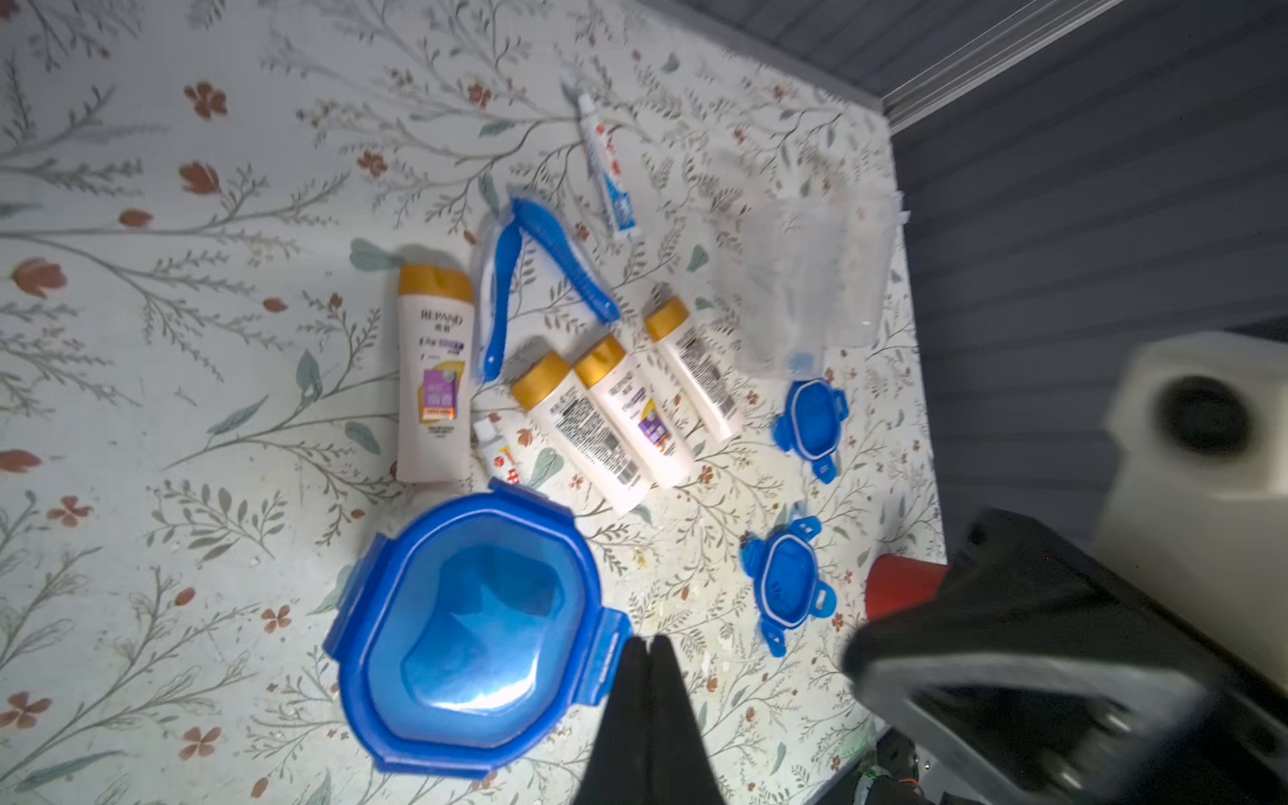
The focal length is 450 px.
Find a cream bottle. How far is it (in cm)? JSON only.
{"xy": [610, 373], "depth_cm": 32.2}
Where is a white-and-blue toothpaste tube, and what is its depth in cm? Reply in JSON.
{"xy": [606, 169], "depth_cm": 34.4}
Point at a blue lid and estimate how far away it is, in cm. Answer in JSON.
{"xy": [807, 428], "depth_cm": 47.2}
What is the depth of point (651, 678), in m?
0.080
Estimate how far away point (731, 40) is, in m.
0.456
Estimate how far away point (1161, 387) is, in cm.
11.3
